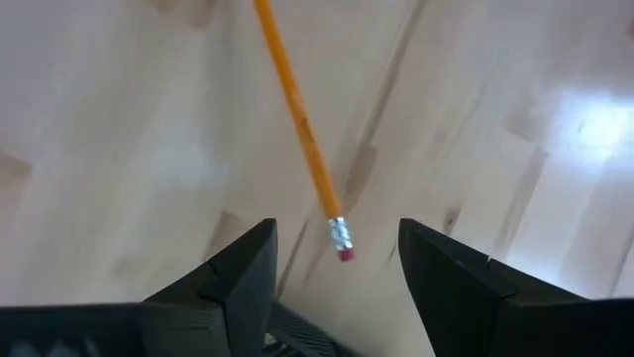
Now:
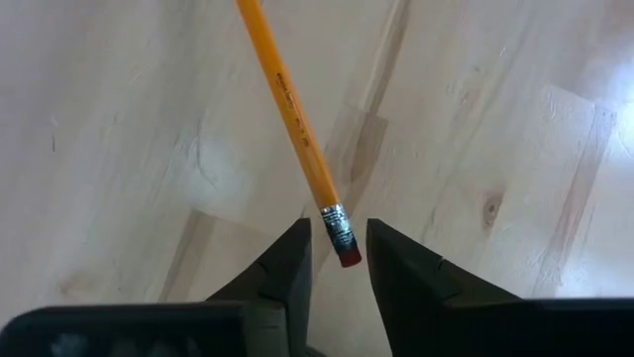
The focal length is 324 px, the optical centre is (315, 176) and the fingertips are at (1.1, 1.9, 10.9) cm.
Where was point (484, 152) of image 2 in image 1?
[449, 177]
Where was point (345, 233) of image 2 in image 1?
[345, 239]
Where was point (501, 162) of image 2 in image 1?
[460, 186]
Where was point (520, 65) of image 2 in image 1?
[480, 112]
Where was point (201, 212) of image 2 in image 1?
[230, 215]
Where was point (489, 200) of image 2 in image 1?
[448, 215]
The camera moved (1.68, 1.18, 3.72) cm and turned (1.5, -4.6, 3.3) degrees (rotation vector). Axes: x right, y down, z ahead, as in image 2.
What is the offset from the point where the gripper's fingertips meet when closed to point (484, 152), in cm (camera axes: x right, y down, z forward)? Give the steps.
Match in image 1: (449, 177)
Lens distortion: small
With the camera's turn undone = (449, 177) rotated by (-1.5, 4.6, -3.3) degrees = (481, 177)
Disparity in y = 177 - 152 = 25 px
Pixels from centre = 177 - 176 = 1 px
Depth = (focal length * move down - pixels from centre * move ahead) / disparity = (324 * 1.18 - 1 * 3.72) / 25 = (382.32 - 3.72) / 25 = 378.6 / 25 = 15.1 cm
Right of the camera = (x - centre x) * depth / focal length = (484 - 315) * 15.1 / 324 = 7.9 cm
Down from the camera = (y - centre y) * depth / focal length = (152 - 176) * 15.1 / 324 = -1.1 cm
From the fingertips = (right, down, depth) - fingertips = (7.9, -1.1, 15.1) - (1.1, 1.9, 10.9) = (6.8, -3.0, 4.2) cm
If I closed now, would that point be between the fingertips? no
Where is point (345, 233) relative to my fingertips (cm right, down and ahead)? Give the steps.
Match in image 1: (345, 239)
Lens distortion: small
With the camera's turn undone = (345, 239) rotated by (-1.5, 4.6, -3.3) degrees = (376, 246)
Disparity in x = 376 - 345 = 31 px
Pixels from centre = 376 - 315 = 61 px
Depth = (focal length * move right - pixels from centre * move ahead) / disparity = (324 * 1.68 - 61 * 3.72) / 31 = (544.32 - 226.92) / 31 = 317.4 / 31 = 10.2 cm
Right of the camera = (x - centre x) * depth / focal length = (345 - 315) * 10.2 / 324 = 0.9 cm
Down from the camera = (y - centre y) * depth / focal length = (233 - 176) * 10.2 / 324 = 1.8 cm
From the fingertips = (right, down, depth) - fingertips = (0.9, 1.8, 10.2) - (1.1, 1.9, 10.9) = (-0.2, -0.1, -0.7) cm
If I closed now, would that point be between the fingertips? yes
